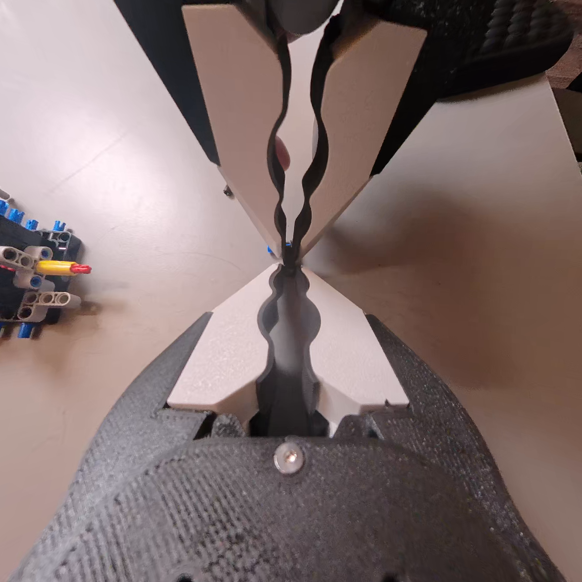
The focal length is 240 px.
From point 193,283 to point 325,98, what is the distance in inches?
4.63

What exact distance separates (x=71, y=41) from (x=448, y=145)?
0.323 meters

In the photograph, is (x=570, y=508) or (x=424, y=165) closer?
(x=570, y=508)

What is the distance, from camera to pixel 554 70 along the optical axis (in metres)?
1.322

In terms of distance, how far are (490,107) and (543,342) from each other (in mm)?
192

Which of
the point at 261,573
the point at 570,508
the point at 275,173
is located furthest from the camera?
the point at 570,508

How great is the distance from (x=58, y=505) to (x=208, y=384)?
12.6 cm

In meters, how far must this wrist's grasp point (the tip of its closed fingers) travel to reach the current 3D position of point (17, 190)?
0.192

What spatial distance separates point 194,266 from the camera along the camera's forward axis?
0.508ft

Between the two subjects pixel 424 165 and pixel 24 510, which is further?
pixel 424 165

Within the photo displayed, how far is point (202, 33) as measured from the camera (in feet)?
0.207

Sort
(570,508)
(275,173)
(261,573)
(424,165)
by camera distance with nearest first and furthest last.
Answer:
1. (261,573)
2. (275,173)
3. (570,508)
4. (424,165)

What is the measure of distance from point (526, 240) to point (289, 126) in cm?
18.9

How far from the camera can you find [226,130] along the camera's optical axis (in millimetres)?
82

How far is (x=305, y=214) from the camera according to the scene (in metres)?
0.117

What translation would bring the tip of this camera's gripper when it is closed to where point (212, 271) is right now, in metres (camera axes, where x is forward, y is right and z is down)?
(0.002, -0.050, 0.002)

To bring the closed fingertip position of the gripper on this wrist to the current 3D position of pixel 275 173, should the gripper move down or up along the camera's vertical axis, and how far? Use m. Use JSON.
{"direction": "up", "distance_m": 0.032}

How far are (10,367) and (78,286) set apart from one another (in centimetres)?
5.3

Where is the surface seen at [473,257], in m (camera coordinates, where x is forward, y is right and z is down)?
(0.163, 0.122, -0.023)

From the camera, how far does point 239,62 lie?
6.8cm

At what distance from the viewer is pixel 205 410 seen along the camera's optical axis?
63 millimetres

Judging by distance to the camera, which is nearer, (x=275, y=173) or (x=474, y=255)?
(x=275, y=173)

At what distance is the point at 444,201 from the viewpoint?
0.575 ft

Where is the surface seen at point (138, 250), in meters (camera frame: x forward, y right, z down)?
(0.156, -0.097, -0.026)

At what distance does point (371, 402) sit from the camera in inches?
2.56

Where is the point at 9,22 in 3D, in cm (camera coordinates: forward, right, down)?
(21.0, -24.2, -23.1)

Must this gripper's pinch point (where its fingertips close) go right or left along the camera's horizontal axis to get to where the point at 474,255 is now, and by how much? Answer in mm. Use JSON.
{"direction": "right", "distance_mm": 123}
